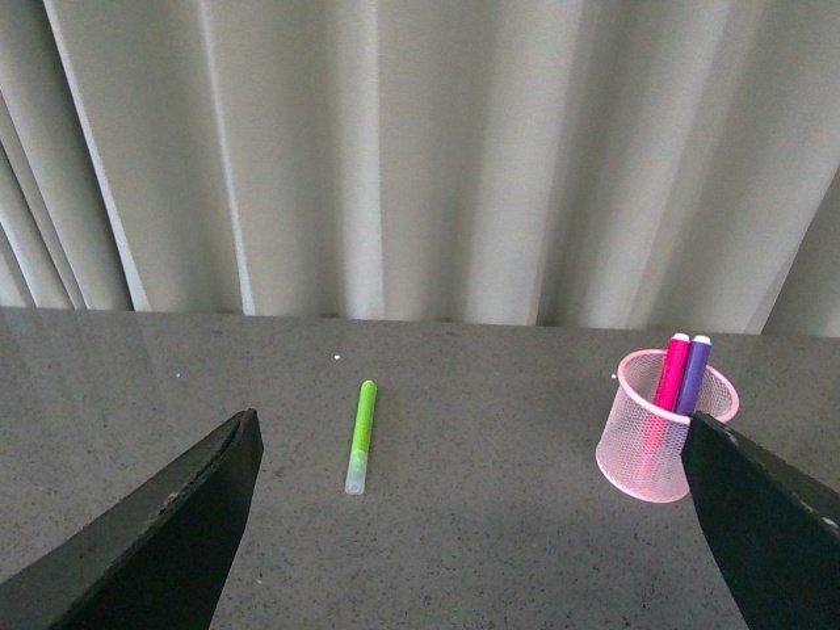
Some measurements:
Along the tool axis, the pink pen sits beyond the tool tip by 23.0 cm.
Centering the tool tip on the pink pen calls for a sideways translation of 17.3 cm right.
